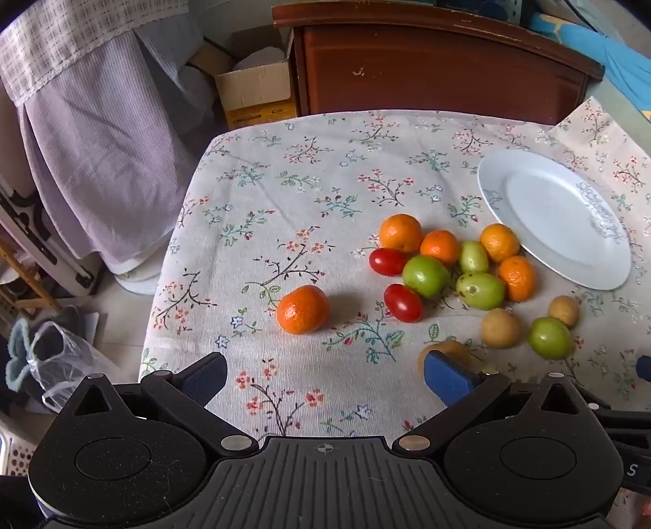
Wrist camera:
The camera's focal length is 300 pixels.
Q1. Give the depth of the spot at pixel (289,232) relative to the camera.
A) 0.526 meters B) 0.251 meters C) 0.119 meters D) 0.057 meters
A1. B

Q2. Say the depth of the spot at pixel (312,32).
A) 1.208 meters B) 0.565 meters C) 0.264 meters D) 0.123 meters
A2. C

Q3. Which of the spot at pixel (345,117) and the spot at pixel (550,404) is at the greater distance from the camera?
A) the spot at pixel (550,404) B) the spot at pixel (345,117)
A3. B

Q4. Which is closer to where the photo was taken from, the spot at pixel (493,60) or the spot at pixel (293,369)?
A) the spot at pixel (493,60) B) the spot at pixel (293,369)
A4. B

